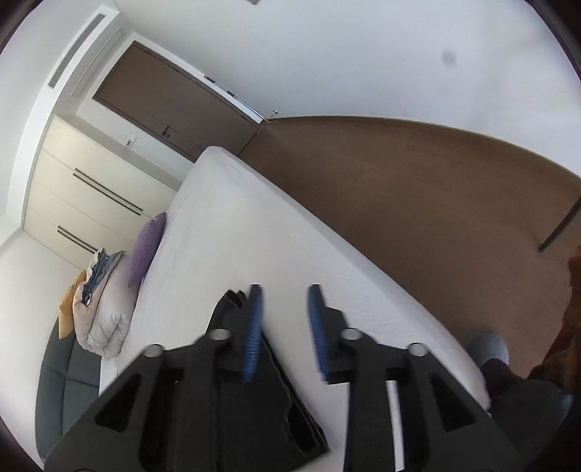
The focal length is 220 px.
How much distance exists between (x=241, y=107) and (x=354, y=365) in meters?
2.946

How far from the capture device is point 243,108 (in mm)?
2451

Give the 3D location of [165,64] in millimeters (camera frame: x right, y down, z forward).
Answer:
(-1495, -2152, 1876)

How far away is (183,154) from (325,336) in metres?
2.920

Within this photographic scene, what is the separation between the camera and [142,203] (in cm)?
195.2

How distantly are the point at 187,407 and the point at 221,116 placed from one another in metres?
2.944

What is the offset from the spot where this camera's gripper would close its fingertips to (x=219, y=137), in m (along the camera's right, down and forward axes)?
(-0.812, -1.270, 2.419)

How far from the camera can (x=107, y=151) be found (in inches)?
62.96

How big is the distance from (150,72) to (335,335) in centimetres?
322.7

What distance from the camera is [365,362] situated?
0.207ft

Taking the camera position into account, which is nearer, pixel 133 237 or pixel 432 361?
pixel 432 361

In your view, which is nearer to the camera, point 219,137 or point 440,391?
point 440,391

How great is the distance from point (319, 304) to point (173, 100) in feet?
9.820

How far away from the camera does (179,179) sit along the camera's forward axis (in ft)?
8.017

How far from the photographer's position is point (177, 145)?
2.408 m

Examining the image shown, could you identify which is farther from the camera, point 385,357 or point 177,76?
point 177,76

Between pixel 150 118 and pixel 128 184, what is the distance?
3.210 ft

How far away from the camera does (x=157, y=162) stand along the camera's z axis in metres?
2.310

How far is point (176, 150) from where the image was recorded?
2.430 metres

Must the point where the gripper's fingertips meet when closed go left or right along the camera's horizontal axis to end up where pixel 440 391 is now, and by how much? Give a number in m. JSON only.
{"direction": "right", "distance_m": 0.052}

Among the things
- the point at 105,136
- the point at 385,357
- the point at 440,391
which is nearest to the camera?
the point at 440,391

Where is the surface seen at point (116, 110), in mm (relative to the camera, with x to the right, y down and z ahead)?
(-2113, -1581, 1887)

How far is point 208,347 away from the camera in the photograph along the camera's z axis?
7.0cm

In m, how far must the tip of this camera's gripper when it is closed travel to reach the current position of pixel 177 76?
3.058

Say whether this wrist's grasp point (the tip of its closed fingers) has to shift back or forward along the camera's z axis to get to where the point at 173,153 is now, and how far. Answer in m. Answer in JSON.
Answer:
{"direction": "forward", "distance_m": 2.272}

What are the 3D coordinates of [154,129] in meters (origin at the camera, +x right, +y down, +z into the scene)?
(-1.607, -1.317, 2.215)

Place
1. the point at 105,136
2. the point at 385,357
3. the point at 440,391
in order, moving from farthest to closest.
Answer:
1. the point at 105,136
2. the point at 385,357
3. the point at 440,391
